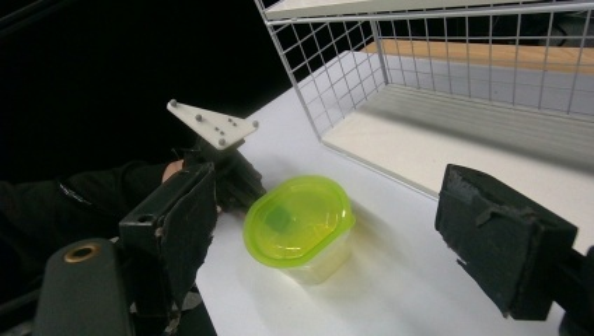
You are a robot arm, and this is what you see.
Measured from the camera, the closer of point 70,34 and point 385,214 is point 385,214.
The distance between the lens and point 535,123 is 31.4 cm.
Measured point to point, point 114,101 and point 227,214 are 84.5 cm apart.
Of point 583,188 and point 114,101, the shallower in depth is point 583,188.
